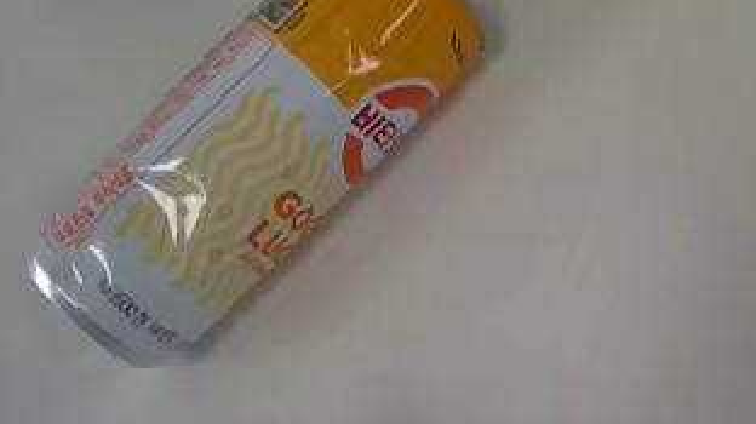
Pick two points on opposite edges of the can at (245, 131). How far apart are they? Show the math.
Actual size ≈ 5.1 cm
Opposite edges: (189, 75), (326, 212)
Size in the image = √((326 − 189)² + (212 − 75)²) = 194 px
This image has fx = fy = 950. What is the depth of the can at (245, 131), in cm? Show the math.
Distance = focal length × actual size ÷ size in the image = 950 × 5.1 ÷ 194 = 25.0 cm
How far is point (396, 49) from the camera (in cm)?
25.2
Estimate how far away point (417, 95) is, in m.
0.263
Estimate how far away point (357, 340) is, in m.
0.261
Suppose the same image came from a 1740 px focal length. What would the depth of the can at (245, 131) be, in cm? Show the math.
Distance = focal length × actual size ÷ size in the image = 1740 × 5.1 ÷ 194 = 45.7 cm
